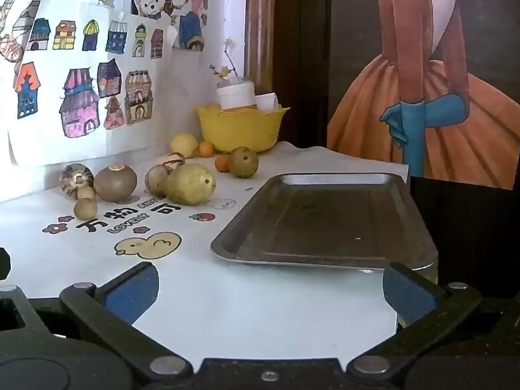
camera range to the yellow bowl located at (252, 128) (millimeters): 714
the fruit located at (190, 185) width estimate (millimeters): 65
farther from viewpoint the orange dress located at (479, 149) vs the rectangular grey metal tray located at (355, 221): orange dress
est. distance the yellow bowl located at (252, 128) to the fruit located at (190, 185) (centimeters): 31
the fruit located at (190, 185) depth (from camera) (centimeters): 43
